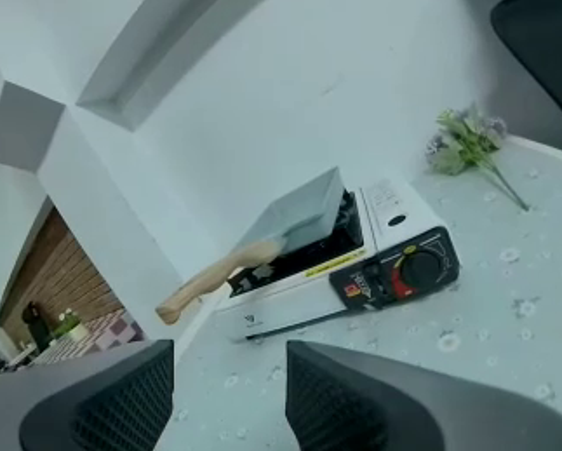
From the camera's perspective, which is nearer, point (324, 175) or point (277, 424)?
point (277, 424)

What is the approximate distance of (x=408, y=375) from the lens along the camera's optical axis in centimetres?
7.7

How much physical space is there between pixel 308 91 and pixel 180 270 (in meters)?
0.597

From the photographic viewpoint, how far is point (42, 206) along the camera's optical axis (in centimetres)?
90.6

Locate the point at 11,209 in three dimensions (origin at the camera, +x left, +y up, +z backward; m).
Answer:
(1.524, 0.078, -1.013)

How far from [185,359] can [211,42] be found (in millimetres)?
762

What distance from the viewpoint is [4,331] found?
2.641 meters

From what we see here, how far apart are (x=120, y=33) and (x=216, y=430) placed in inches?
32.79

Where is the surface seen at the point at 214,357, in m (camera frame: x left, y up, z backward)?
(0.102, -0.220, -0.399)

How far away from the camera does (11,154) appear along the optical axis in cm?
61.2

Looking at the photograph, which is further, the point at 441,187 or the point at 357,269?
the point at 441,187

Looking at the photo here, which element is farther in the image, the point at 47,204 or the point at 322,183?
the point at 47,204

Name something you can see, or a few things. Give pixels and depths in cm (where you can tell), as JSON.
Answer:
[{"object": "pan", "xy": [293, 211]}, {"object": "stove", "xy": [385, 253], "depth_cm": 27.7}]

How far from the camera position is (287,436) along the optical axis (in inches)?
8.58

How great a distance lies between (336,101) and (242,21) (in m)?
0.315

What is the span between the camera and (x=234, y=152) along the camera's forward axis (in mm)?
718

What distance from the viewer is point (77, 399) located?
0.166 feet

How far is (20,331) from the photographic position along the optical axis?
2.335 meters
